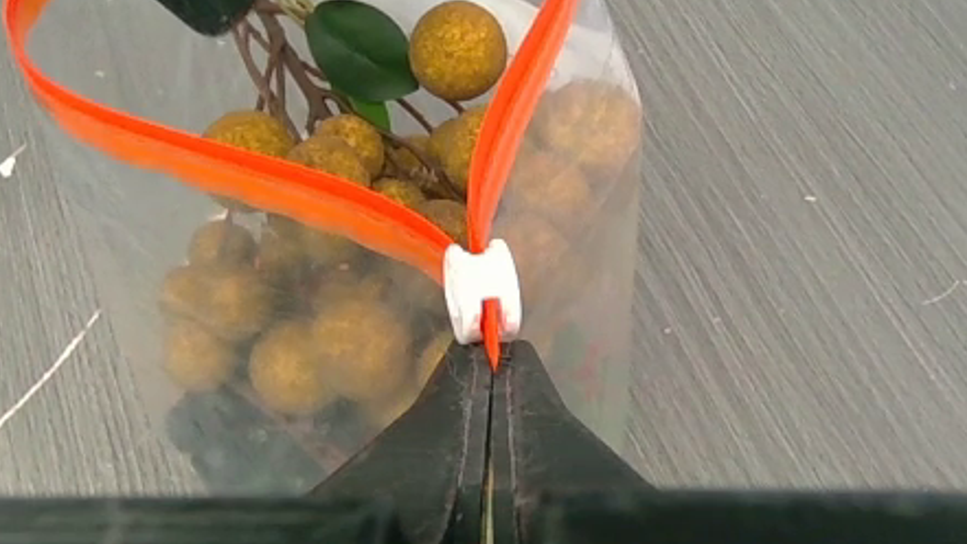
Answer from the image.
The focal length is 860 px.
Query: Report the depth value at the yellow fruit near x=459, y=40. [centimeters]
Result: ~23.7 cm
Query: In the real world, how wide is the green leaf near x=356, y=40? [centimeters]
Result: ~2.8 cm
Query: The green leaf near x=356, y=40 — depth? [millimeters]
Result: ~252 mm
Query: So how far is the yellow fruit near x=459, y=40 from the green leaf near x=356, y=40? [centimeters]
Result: ~3.5 cm
